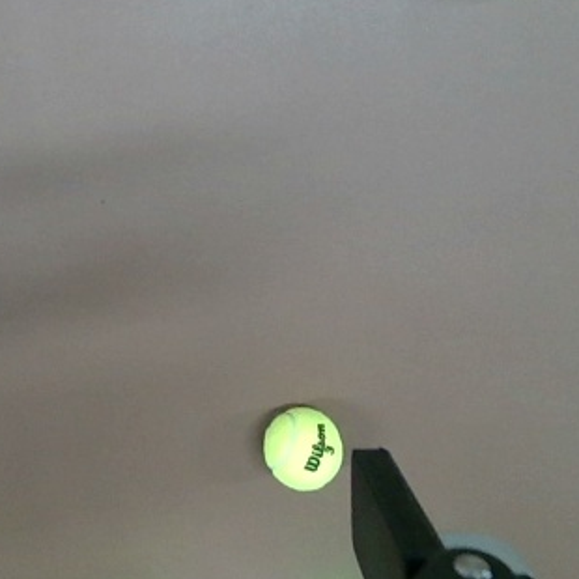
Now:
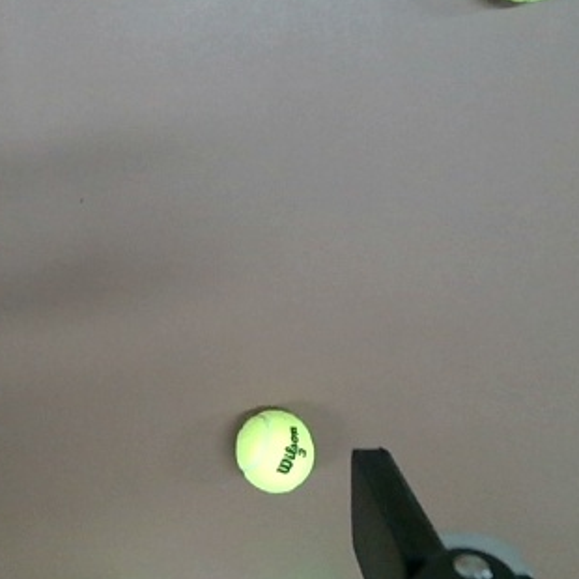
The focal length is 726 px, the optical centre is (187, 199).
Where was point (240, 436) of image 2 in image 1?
[267, 434]
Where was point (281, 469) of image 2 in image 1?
[308, 467]
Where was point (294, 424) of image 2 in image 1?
[321, 422]
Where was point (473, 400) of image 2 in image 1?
[506, 395]
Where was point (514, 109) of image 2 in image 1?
[540, 96]
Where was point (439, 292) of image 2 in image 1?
[468, 285]
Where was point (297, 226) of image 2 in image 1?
[320, 222]
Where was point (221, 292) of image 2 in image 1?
[244, 290]
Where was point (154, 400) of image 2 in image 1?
[180, 399]
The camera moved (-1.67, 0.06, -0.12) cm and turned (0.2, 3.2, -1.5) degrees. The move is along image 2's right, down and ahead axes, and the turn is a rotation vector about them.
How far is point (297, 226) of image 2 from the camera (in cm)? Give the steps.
Same point in image 1: (320, 222)
Lens distortion: small
Corrected for the turn = (320, 222) rotated by (-0.2, -3.2, 1.5) degrees = (278, 227)
Disparity in x = 278 - 297 = -19 px
Pixels from centre = 278 - 187 = 91 px
Depth = (focal length · move right - pixels from centre · move ahead) / disparity = (726 · (-1.67) - 91 · (-0.12)) / (-19) = (-1212.42 - (-10.92)) / (-19) = -1201.5 / (-19) = 63.2 cm
